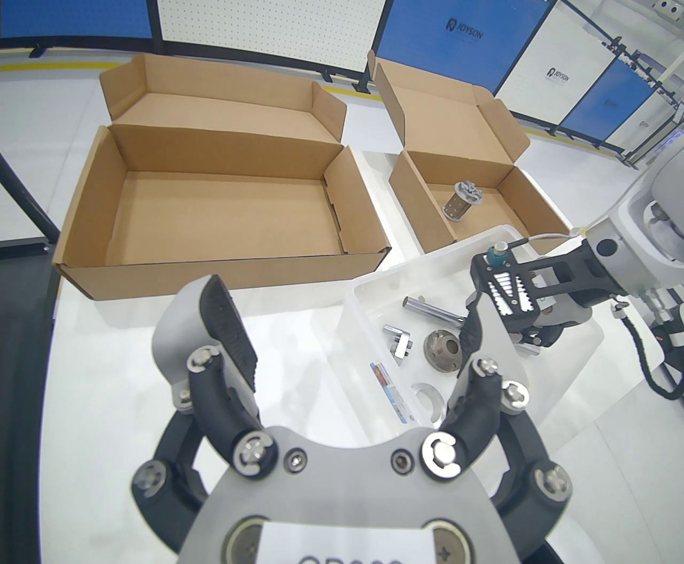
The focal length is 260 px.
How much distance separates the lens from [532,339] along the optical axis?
0.269m

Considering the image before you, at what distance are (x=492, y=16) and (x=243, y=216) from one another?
2.566 metres

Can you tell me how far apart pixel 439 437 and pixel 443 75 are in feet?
8.871

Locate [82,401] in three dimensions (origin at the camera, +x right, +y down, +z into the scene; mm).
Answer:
(-227, 105, 212)

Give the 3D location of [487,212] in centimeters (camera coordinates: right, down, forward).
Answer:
(33.0, -15.5, 54.9)

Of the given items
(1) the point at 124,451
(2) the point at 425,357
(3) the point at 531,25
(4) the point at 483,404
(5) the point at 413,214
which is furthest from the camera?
(3) the point at 531,25

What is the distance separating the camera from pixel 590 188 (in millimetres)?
2223

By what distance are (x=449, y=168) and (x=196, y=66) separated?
51.1cm

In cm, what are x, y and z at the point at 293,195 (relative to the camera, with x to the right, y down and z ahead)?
(-7.0, -14.5, 41.8)

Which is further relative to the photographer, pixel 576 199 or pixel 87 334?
pixel 576 199

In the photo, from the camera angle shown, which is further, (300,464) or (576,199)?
(576,199)

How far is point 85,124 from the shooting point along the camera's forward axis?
1.014m

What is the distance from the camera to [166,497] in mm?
60

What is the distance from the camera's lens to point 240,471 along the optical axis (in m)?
0.057

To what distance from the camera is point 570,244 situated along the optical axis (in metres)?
0.569

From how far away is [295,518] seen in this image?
51mm

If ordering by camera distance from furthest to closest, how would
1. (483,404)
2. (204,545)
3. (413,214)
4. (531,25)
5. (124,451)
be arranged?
(531,25) → (413,214) → (124,451) → (483,404) → (204,545)

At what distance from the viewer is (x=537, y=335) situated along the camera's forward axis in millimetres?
267

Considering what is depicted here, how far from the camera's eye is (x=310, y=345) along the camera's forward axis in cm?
29.8

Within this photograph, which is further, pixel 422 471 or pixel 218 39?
pixel 218 39

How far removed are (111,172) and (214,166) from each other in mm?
131

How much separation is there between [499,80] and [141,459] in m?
3.100

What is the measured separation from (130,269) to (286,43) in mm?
2025
